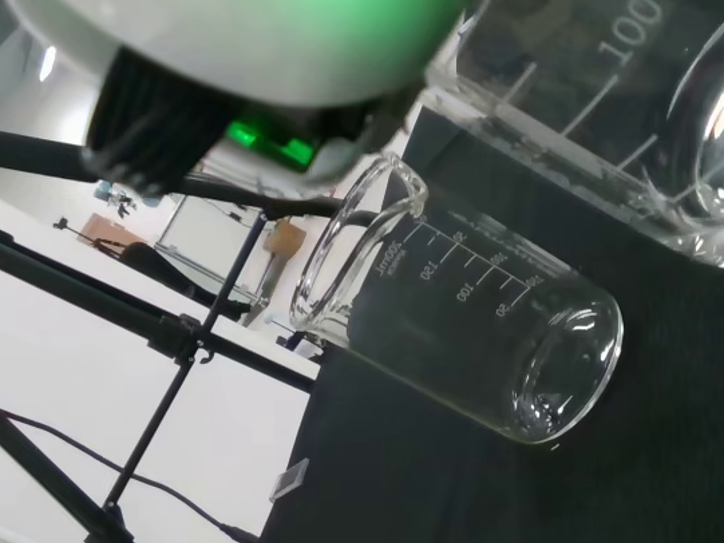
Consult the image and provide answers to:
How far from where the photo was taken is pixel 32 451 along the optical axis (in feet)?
2.279

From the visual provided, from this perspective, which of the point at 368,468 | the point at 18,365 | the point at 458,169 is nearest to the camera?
the point at 368,468

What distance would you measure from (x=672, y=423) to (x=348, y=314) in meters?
0.099

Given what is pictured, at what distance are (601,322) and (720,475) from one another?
0.087m

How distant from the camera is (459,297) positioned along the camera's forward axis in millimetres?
271

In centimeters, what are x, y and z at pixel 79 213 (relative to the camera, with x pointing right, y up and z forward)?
(-179.7, 37.2, 529.4)

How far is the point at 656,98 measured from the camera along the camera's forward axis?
0.166m

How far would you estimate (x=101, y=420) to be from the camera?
187.3cm

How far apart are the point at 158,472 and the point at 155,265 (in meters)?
1.677

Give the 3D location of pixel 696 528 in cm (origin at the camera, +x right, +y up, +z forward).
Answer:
(8.1, -6.3, 19.9)

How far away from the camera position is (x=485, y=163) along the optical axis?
0.504m

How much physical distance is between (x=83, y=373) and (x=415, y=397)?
1616 millimetres

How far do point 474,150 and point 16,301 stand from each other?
156.7 cm

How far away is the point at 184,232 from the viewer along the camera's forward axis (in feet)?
15.808

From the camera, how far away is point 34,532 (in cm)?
208.6

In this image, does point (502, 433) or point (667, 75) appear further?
point (502, 433)

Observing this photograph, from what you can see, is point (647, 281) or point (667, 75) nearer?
point (667, 75)

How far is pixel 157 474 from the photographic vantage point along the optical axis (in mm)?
1841

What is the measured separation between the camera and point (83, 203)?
5311 millimetres

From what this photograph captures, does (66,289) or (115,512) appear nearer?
(115,512)

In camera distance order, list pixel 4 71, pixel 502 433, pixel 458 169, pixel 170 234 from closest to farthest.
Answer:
pixel 502 433 < pixel 458 169 < pixel 170 234 < pixel 4 71

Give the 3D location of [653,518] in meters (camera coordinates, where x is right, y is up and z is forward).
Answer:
(0.076, -0.065, 0.214)

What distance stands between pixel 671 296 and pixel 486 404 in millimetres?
71
